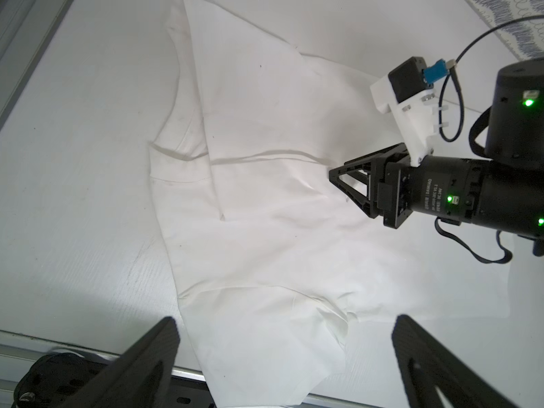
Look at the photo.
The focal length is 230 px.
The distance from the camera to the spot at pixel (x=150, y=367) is 8.1 centimeters.
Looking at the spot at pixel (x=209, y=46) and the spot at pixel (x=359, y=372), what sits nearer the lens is the spot at pixel (x=209, y=46).
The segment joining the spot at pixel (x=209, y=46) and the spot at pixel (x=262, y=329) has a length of 35.4 centimeters.
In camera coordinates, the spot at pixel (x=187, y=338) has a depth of 29.3 centimeters.
